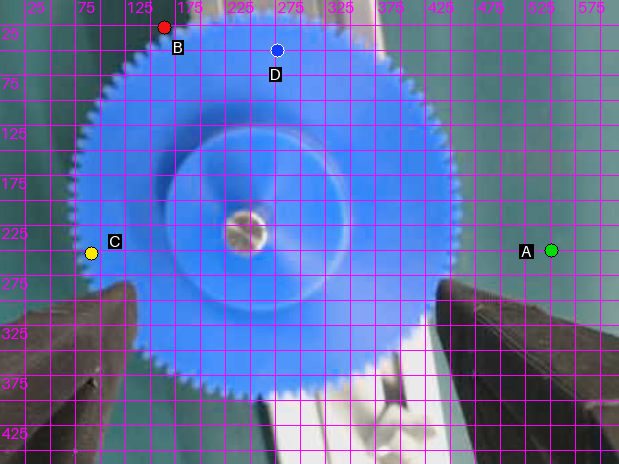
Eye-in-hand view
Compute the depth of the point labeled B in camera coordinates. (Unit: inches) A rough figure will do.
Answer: 13 inches.
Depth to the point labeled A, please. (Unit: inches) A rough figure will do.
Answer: 13 inches.
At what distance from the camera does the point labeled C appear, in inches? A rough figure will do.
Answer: 11 inches.
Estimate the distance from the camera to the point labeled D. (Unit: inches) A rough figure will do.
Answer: 10 inches.
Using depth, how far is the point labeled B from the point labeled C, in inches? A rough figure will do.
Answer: 4 inches.
